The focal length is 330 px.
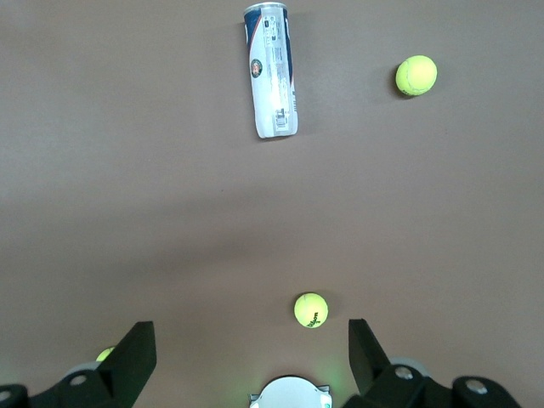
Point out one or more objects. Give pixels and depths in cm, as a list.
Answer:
- tennis ball [416, 76]: 55.2 cm
- tennis can [272, 70]: 53.8 cm

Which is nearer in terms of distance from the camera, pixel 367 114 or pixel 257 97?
pixel 257 97

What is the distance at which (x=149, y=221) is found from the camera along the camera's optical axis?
664 millimetres

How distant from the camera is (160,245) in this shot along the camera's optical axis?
0.675 m

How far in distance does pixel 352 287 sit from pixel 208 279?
30.3cm

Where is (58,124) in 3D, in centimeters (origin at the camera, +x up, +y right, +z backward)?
(15.4, -41.2, -62.2)

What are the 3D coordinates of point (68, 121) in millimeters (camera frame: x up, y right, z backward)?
(160, -392, -621)

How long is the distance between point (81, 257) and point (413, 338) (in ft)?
2.407

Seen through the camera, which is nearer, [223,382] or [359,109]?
[359,109]

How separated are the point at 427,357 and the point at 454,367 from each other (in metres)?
0.067

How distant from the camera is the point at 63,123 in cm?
62.2

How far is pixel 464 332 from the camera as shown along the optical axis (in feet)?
2.339

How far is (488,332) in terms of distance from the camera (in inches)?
28.04

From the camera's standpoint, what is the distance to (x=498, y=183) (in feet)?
2.104

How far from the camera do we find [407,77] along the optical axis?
559mm

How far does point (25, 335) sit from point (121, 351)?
81.3 cm

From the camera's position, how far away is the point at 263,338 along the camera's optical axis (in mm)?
721

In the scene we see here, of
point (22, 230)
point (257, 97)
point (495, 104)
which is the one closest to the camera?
point (257, 97)
